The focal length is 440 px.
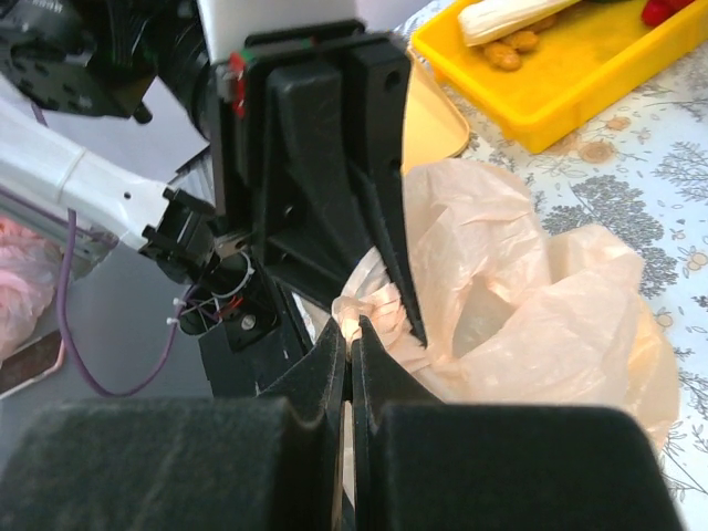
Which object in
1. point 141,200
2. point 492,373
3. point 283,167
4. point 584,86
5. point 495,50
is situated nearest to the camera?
point 283,167

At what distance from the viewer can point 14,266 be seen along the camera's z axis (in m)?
0.715

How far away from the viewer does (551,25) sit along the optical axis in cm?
52.5

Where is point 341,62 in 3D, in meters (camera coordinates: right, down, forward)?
(-0.005, -0.072, 0.150)

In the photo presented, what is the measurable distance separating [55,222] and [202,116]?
2.198 ft

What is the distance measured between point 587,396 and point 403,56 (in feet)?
0.501

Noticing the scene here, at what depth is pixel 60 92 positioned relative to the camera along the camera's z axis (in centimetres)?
22.4

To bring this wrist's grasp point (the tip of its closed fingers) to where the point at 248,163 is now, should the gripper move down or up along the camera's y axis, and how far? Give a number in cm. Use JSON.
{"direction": "up", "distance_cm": 5.8}

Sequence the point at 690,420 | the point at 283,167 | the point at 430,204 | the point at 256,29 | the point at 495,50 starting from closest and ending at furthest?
the point at 256,29
the point at 283,167
the point at 430,204
the point at 690,420
the point at 495,50

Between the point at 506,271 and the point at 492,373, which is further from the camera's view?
the point at 506,271

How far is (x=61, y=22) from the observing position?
0.200m

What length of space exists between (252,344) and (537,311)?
0.370 meters

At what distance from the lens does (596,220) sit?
393mm

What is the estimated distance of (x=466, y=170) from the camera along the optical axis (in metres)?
0.249

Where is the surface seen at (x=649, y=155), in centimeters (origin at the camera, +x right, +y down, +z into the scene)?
(27.5, -10.7, 40.0)

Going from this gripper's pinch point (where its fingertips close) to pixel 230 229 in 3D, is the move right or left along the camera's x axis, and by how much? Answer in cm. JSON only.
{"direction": "left", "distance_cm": 5.4}

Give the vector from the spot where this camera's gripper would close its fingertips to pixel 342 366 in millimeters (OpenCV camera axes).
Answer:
(-1, 3, -48)

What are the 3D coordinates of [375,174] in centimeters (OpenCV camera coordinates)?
(0.8, -3.7, 16.6)

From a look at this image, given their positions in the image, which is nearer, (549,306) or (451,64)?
(549,306)

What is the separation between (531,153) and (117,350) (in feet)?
1.956

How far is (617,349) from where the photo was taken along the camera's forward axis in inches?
7.68

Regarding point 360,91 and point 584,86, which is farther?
point 584,86

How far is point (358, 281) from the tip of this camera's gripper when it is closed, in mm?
22

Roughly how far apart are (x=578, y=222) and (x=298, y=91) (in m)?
0.350

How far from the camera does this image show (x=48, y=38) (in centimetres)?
20.0

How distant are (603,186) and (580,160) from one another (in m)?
0.040

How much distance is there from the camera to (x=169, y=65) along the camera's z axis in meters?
0.197
